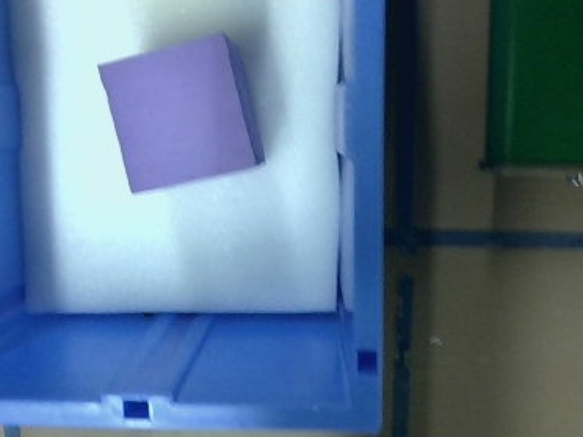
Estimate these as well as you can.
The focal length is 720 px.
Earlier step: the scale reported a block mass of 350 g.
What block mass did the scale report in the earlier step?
The scale reported a block mass of 350 g.
the surface at <289, 10> further than 60 cm from cam
no
Which has the larger depth value, the surface at <488, 226> or the surface at <5, 392>?
the surface at <488, 226>
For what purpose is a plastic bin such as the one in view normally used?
It is normally used for storing or carrying items.
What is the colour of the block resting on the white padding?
Purple.
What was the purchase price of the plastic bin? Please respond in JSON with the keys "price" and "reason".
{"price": null, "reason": "The purchase price cannot be determined from the photo."}
Check: the purple block near <181, 111> nearer than 26 cm to camera?
no
